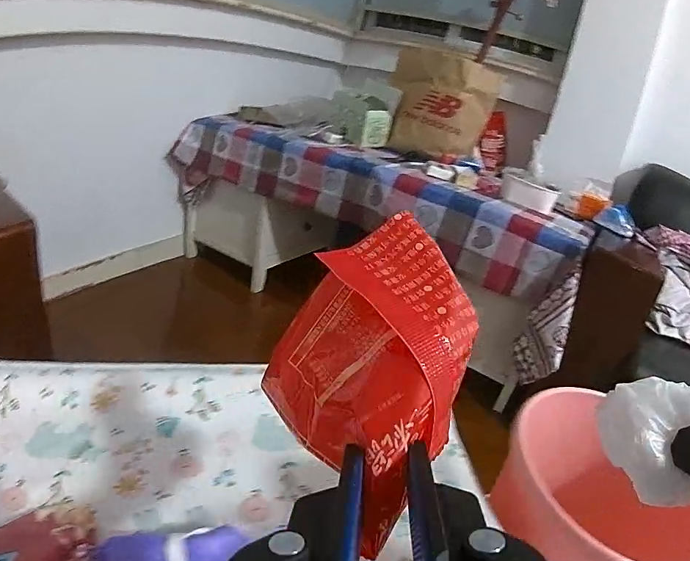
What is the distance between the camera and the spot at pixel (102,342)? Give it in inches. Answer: 45.5 in
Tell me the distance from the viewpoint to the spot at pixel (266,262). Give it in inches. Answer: 61.4 in
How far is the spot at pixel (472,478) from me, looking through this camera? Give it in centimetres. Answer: 31.7 cm
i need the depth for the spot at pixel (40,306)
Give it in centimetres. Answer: 50.7 cm
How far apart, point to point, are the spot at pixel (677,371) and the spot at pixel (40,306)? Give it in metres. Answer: 1.255 m
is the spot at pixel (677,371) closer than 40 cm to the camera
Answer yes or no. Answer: No
